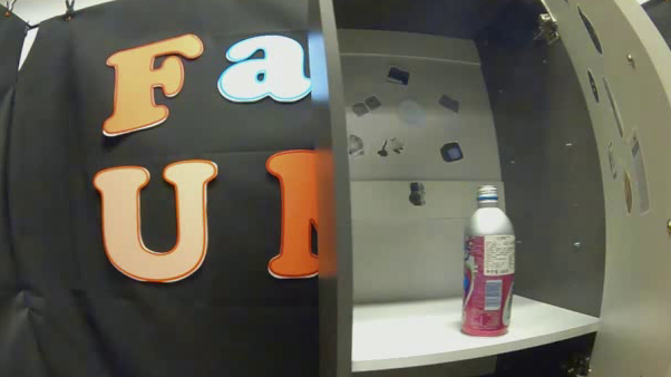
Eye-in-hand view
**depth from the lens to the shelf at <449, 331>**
Maybe 16.2 inches.

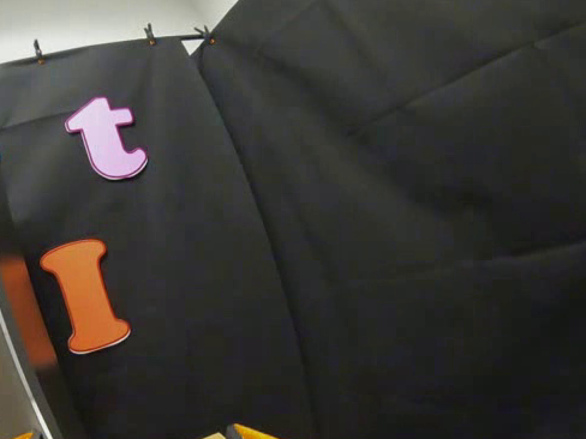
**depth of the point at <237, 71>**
Maybe 40.7 inches.

